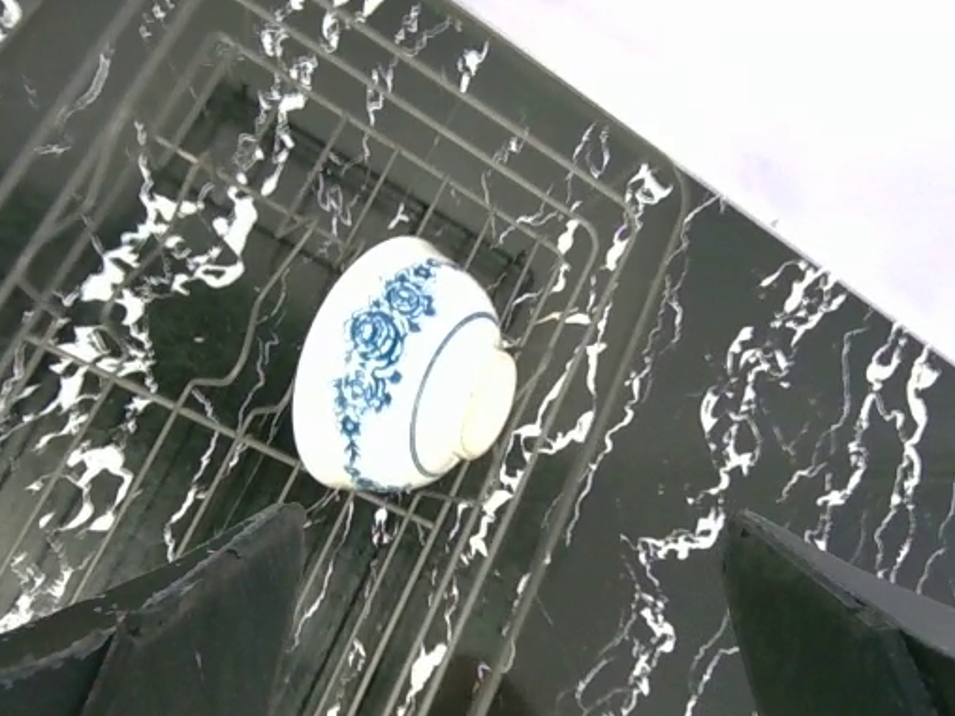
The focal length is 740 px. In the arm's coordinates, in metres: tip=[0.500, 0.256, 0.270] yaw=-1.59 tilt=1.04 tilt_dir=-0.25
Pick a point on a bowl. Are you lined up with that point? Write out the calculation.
Bowl: at (405, 380)
Spot straight below the gripper: (340, 524)
Offset right in the picture: about 0.009 m
Offset up in the picture: about 0.056 m
Picture right, in the arm's axes = (cos(yaw), sin(yaw)) = (cos(-1.59), sin(-1.59)) = (-0.019, -1.000)
Picture up, in the arm's axes = (-sin(yaw), cos(yaw)) = (1.000, -0.019)
Move = offset right * picture right + offset up * picture up = 0.009 * (-0.019, -1.000) + 0.056 * (1.000, -0.019) = (0.056, -0.010) m
New position = tip + move = (0.500, 0.256) + (0.056, -0.010) = (0.556, 0.246) m
Distance to move = sqrt(0.056^2 + (-0.010)^2) = 0.057 m
Lined up (within 0.02 m)? 0.057 >= 0.02, so no
